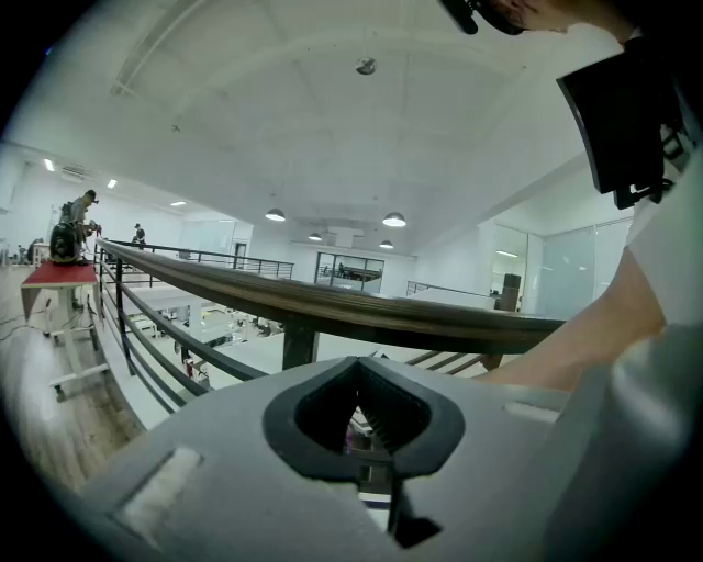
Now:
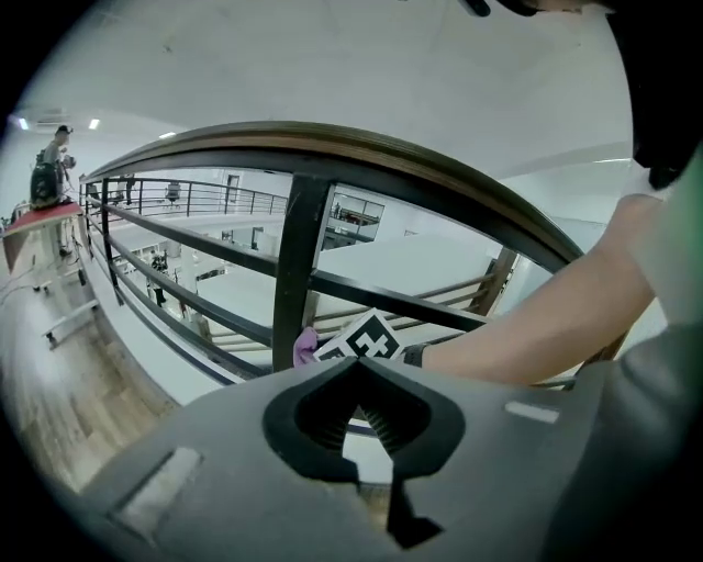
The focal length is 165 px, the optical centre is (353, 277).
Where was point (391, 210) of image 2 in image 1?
[391, 264]
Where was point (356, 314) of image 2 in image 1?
hidden
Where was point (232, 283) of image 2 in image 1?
[241, 354]
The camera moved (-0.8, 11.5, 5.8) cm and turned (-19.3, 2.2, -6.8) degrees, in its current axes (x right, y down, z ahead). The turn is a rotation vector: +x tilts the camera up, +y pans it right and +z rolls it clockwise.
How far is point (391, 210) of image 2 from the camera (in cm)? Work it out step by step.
Match in image 1: (391, 264)
Lens distortion: small
Without the rotation = (391, 264) rotated by (19.3, -2.2, 6.8) degrees = (392, 210)
Shift in x = 392 - 391 = 1 px, too small to triangulate
Depth ≈ 717.0 cm
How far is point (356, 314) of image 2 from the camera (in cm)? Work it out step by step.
Match in image 1: hidden, so can't triangulate
Depth ≈ 197.8 cm
